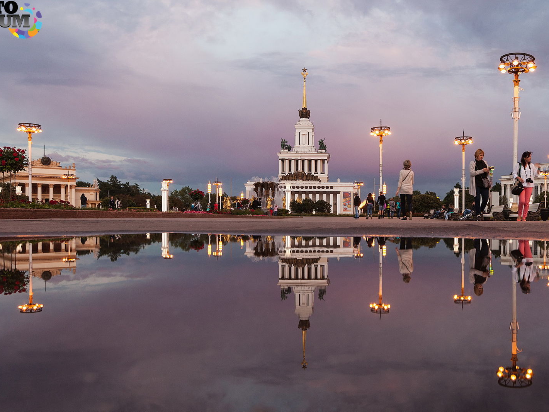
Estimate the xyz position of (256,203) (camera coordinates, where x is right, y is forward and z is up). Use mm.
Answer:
(-2105, 47175, 243)

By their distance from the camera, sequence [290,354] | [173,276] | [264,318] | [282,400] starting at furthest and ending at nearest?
[173,276]
[264,318]
[290,354]
[282,400]

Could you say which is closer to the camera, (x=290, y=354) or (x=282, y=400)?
(x=282, y=400)

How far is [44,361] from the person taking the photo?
5.32 feet

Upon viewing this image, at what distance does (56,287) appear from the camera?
317 cm

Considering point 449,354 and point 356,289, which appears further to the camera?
point 356,289

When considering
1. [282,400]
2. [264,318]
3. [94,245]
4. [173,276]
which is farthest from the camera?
[94,245]

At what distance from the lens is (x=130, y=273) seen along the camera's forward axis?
3.85 meters

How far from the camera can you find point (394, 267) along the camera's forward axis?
433 cm

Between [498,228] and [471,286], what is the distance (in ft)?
28.6

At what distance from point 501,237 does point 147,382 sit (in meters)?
8.72

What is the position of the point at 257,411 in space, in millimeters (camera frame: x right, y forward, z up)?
(-57, 1331, -677)

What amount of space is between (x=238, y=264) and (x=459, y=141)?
3741cm

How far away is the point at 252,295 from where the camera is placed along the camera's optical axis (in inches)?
113

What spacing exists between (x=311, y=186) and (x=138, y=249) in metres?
74.8

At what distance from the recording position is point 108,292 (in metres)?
2.98

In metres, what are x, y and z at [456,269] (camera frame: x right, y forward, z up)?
(1.84, 4.15, -0.64)

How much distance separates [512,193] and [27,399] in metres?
14.7

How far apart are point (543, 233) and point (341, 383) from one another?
33.4 ft

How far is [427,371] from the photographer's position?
156 cm

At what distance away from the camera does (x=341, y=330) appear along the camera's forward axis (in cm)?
203

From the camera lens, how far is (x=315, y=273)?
13.0 ft
